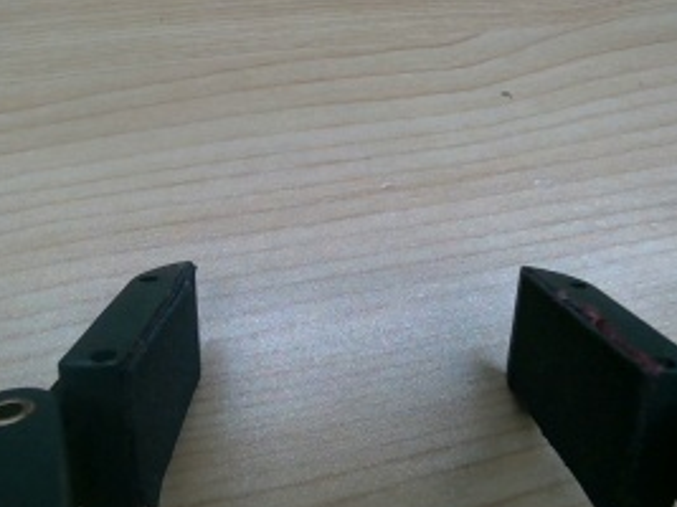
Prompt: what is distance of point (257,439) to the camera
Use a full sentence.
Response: From the lens, point (257,439) is about 9.9cm away.

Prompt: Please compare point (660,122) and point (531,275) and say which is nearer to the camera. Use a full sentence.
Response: The nearer to the camera, of point (660,122) and point (531,275), is point (531,275).

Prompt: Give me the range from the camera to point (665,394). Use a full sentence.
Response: The picture puts point (665,394) at a depth of 6.5cm.

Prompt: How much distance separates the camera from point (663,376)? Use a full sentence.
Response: The distance between the lens and point (663,376) is 6.4cm.

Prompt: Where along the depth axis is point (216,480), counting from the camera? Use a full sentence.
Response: Measured from the camera, point (216,480) is 9.5cm away.

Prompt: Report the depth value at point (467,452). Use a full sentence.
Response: Seen from the camera, point (467,452) lies at a depth of 10.1cm.

